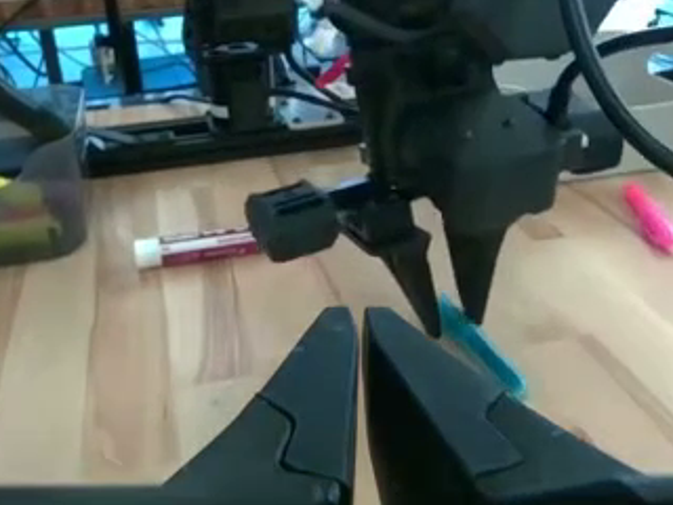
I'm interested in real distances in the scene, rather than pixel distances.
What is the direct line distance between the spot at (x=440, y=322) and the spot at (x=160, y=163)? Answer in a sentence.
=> A straight line from the spot at (x=440, y=322) to the spot at (x=160, y=163) would be 0.309 m long.
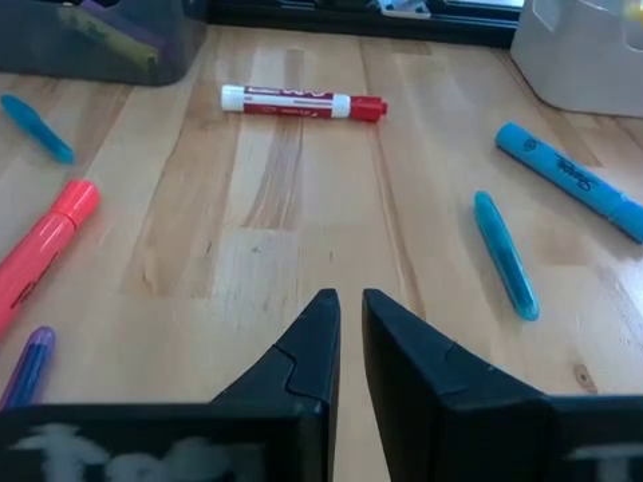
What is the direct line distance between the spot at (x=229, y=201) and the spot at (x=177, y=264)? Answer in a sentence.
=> A straight line from the spot at (x=229, y=201) to the spot at (x=177, y=264) would be 0.053 m long.
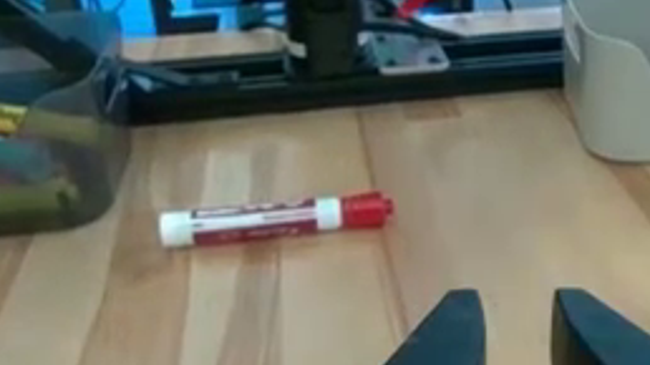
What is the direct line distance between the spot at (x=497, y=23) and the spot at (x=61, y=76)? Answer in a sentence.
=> A straight line from the spot at (x=497, y=23) to the spot at (x=61, y=76) would be 0.336 m long.
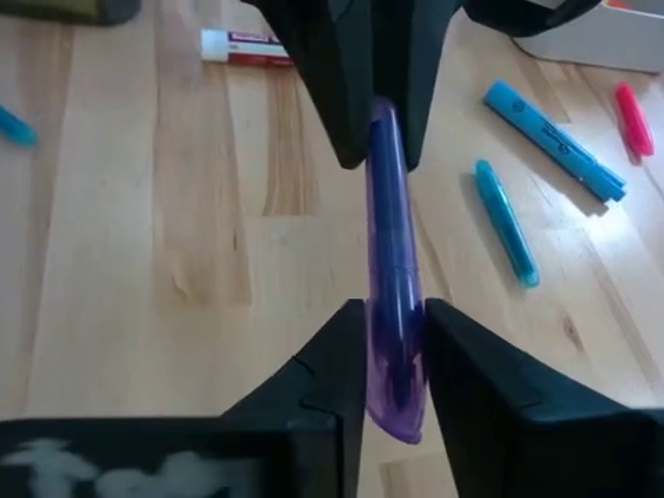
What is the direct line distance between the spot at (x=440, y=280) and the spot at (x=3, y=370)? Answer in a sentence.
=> A straight line from the spot at (x=440, y=280) to the spot at (x=3, y=370) would be 0.199 m long.
